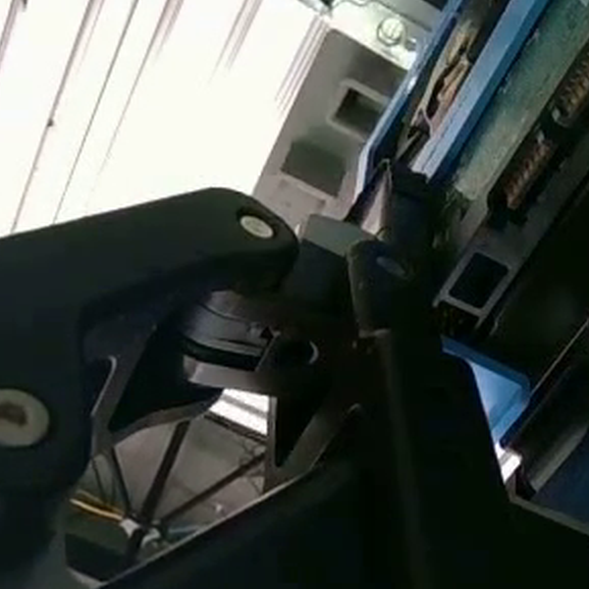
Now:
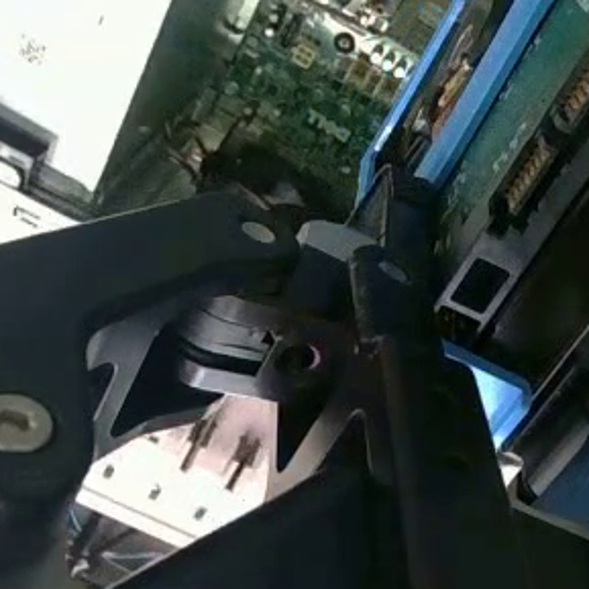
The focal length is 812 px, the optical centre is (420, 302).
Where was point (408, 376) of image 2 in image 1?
on the gripper
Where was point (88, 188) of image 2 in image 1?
hidden
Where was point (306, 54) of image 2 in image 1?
out of view
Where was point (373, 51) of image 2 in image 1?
out of view
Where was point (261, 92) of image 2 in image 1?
out of view
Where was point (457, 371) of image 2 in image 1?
on the gripper
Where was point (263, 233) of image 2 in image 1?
on the gripper
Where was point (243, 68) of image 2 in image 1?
out of view
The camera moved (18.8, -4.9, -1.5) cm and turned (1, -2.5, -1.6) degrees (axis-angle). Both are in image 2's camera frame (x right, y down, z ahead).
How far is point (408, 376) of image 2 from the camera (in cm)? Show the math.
Match in image 1: it moves with the camera, so can't triangulate
Depth by eye ≈ 9.0 cm
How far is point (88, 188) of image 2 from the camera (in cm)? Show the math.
Match in image 1: hidden, so can't triangulate
Depth by eye ≈ 33.4 cm
